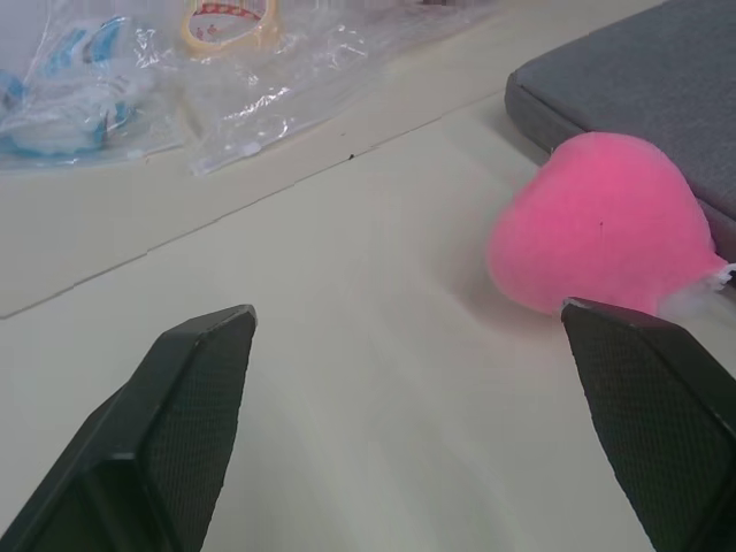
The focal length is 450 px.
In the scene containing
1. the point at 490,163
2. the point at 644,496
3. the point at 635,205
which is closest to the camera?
the point at 644,496

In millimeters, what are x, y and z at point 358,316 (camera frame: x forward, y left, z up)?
(222, 5, -20)

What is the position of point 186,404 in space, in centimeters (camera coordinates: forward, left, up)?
(6.5, 2.6, -1.9)

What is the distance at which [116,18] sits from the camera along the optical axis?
1.335ft

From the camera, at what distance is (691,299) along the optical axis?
20.0cm

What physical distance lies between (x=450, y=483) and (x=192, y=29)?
18.06 inches

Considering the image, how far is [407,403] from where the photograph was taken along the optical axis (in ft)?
0.621

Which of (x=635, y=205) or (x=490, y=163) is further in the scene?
(x=490, y=163)

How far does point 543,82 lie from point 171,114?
0.291 meters

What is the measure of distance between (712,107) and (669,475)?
0.831ft

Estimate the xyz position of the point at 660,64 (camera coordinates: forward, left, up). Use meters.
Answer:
(0.278, -0.182, 0.131)

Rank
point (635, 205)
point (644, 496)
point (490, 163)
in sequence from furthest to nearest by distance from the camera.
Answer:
1. point (490, 163)
2. point (635, 205)
3. point (644, 496)

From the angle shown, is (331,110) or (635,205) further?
(331,110)

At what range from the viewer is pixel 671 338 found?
0.072 meters

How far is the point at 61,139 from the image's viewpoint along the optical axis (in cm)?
36.2

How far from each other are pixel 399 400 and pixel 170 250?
0.180 metres

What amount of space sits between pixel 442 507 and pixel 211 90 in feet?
1.205

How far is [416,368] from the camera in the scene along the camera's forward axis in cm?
19.8

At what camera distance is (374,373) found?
0.200 m

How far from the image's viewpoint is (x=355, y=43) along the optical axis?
1.242ft

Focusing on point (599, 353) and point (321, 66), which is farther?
point (321, 66)

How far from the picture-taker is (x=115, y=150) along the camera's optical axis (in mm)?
355

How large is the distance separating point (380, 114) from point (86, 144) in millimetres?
234
